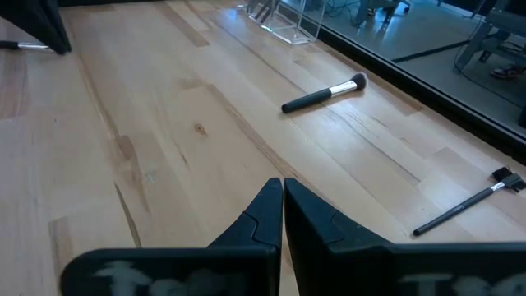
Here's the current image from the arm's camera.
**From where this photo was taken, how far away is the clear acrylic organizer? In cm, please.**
Roughly 45 centimetres from the viewpoint.

